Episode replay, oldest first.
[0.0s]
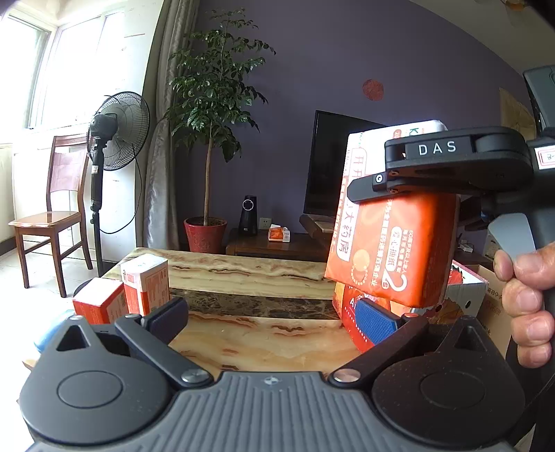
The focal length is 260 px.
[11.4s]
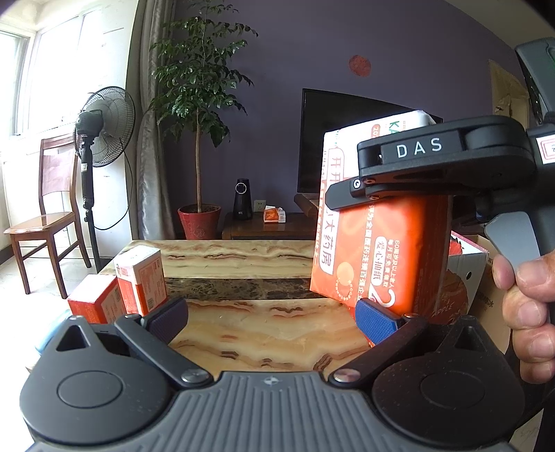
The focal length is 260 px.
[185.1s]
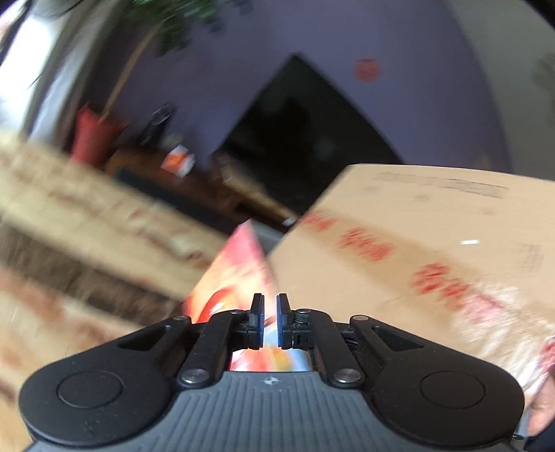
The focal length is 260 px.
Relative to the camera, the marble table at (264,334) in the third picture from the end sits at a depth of 55.0 centimetres.
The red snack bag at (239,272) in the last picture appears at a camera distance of 36.2 centimetres.
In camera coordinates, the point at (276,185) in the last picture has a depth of 142.1 centimetres.
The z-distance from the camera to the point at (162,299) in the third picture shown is 44.2 centimetres.
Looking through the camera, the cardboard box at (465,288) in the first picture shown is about 35.9 centimetres away.
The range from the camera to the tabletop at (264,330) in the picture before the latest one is 50.5 centimetres.
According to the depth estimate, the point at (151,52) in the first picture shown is 111.0 centimetres from the camera.
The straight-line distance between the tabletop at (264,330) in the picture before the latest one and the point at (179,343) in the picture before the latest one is 17.2 centimetres.
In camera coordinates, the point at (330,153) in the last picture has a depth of 136.8 centimetres.
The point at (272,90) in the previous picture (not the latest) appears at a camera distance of 156.9 centimetres.
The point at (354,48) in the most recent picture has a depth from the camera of 124.3 centimetres.
